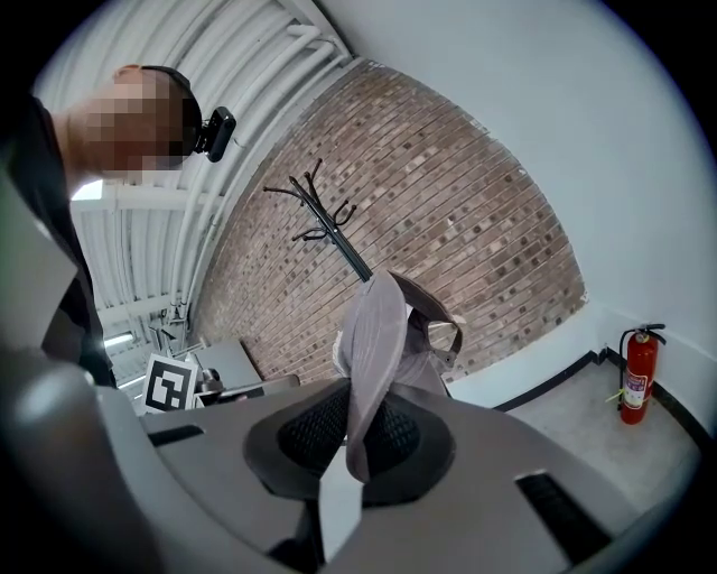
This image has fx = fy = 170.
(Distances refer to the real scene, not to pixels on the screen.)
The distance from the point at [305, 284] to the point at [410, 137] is 1.17 metres.
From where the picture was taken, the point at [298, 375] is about 1.39 metres away.
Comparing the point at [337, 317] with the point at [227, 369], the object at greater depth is the point at [227, 369].
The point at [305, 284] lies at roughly 1.20 metres from the camera.
